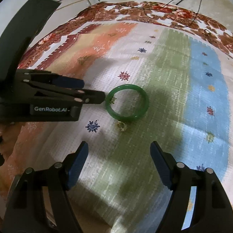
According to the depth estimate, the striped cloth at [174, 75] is 20.2 cm from the camera.
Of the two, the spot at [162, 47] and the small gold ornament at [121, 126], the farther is the spot at [162, 47].
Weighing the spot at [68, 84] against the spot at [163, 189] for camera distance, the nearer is the spot at [163, 189].
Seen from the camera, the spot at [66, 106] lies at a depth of 8.3 cm.
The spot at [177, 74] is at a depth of 20.2 cm.
